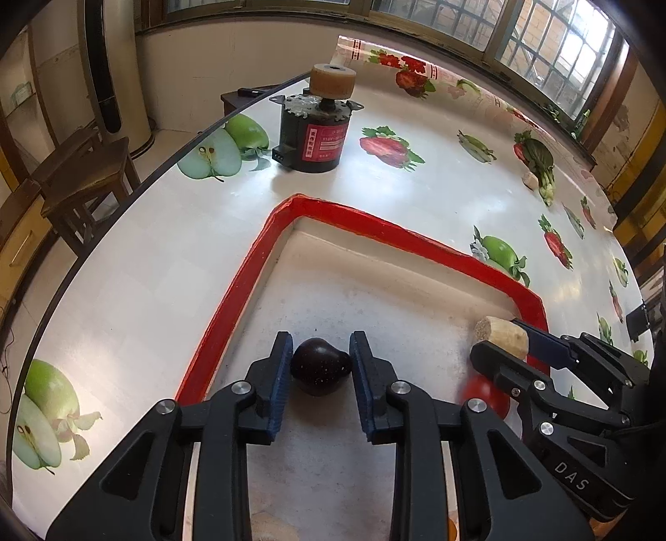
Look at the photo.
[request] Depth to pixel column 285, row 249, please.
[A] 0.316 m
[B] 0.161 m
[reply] [B] 0.161 m
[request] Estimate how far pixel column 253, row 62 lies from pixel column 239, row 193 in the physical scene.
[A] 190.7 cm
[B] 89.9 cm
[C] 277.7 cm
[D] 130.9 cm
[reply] [D] 130.9 cm
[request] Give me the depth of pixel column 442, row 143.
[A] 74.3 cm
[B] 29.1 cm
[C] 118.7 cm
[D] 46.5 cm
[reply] [B] 29.1 cm
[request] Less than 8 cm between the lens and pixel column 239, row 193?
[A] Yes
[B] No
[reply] [B] No
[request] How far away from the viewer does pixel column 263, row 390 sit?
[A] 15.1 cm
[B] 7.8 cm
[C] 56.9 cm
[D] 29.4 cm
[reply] [B] 7.8 cm
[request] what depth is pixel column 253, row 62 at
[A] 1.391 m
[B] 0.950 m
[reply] [B] 0.950 m
